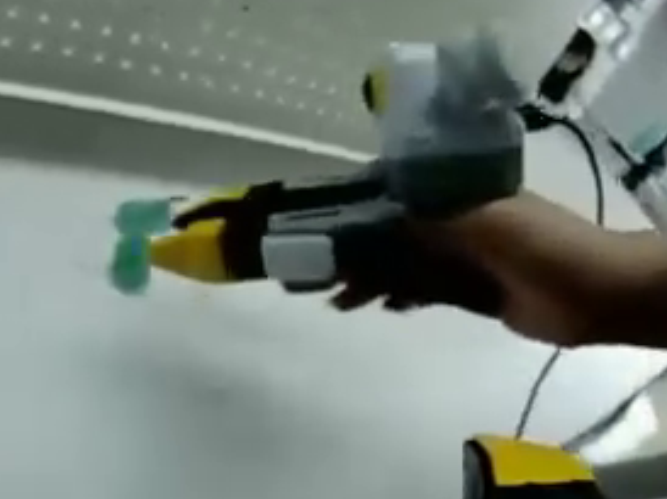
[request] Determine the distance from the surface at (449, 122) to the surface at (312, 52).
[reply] About 28.5 cm
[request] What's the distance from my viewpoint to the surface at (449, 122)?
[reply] About 20.8 cm
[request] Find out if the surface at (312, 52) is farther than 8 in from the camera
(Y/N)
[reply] Y
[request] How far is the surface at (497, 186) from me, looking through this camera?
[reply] About 22.3 cm
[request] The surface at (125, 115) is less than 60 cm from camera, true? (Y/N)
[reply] Y
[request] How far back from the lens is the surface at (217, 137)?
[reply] About 47.4 cm
